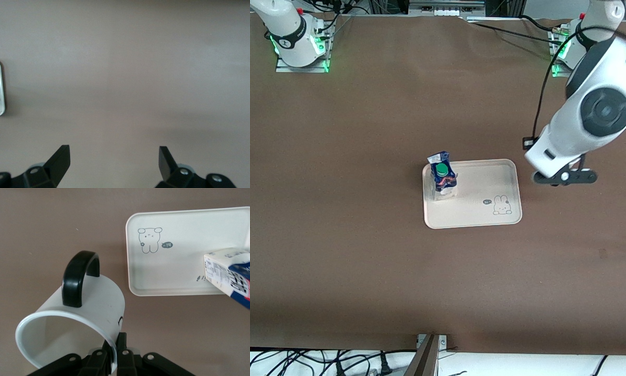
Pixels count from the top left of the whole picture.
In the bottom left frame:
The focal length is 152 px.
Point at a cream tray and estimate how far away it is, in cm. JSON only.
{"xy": [172, 271], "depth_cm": 41.5}
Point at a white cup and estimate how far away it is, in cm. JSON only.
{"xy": [84, 305], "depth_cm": 13.4}
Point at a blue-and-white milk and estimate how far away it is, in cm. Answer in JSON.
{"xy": [230, 276], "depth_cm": 30.0}
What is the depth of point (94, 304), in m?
0.143
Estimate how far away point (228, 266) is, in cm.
29.7
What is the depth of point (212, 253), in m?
0.374
